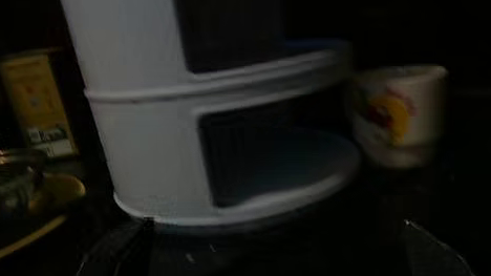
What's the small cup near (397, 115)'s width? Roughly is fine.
0.08 m
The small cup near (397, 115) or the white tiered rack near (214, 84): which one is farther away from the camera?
the small cup
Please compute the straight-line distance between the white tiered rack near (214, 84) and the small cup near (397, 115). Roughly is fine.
0.18 m
